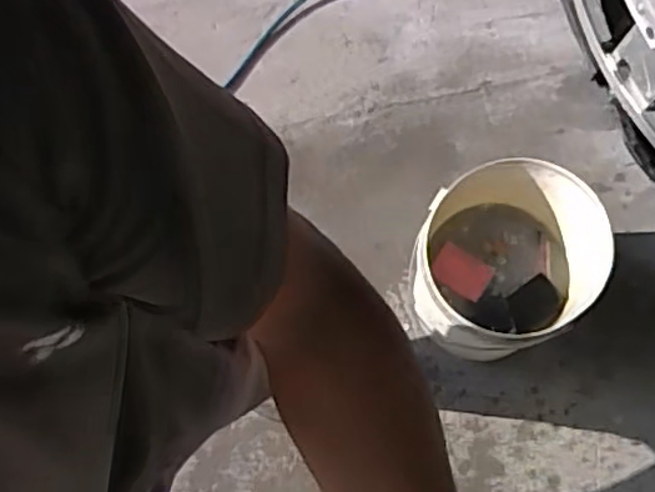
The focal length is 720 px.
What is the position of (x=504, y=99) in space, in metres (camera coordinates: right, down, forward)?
(0.376, -0.311, 1.529)

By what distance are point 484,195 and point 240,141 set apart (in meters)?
1.012

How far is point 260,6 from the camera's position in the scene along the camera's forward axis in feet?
5.079

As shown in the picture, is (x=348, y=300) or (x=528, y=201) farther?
(x=528, y=201)

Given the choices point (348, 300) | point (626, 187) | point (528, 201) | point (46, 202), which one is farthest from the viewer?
point (626, 187)

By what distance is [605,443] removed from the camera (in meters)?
1.364

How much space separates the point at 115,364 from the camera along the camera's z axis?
35.2cm

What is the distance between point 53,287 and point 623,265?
138.4cm

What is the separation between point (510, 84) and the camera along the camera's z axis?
1540mm

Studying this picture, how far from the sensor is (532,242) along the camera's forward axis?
1.280 metres

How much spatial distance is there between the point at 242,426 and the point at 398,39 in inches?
34.00

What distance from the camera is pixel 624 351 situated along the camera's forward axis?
55.07 inches

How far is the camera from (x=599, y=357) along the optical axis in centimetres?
139.4

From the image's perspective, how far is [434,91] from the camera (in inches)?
60.17

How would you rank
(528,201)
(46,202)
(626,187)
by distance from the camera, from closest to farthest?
(46,202) < (528,201) < (626,187)

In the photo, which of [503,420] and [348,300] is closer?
[348,300]

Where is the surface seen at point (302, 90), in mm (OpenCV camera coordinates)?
(-52, -324, 1508)

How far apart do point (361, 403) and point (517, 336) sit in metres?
0.707

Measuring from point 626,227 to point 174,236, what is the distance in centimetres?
139.3

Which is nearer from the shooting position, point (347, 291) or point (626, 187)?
point (347, 291)

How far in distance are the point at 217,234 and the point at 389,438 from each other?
0.174 m

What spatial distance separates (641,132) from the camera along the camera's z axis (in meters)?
1.189

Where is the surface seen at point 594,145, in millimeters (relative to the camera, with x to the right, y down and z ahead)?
(559, -210, 1504)
